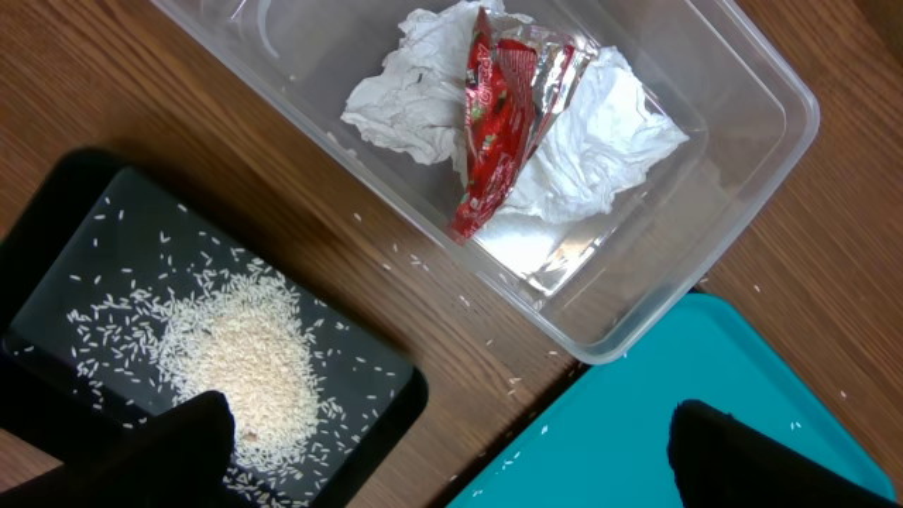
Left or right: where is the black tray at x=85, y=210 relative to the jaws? left
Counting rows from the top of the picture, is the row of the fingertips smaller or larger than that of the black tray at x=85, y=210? larger
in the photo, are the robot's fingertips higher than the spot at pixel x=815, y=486 yep
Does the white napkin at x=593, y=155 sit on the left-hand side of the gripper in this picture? nope
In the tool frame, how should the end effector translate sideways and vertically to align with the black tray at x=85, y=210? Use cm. 24.8 centimetres left; 3.6 centimetres down
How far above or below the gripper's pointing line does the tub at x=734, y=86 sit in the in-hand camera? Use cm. 4.4 centimetres up
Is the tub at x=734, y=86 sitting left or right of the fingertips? right
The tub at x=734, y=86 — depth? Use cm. 26.6 centimetres
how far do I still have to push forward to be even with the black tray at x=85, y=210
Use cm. 21.6 centimetres
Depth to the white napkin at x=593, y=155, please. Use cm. 30.9 centimetres
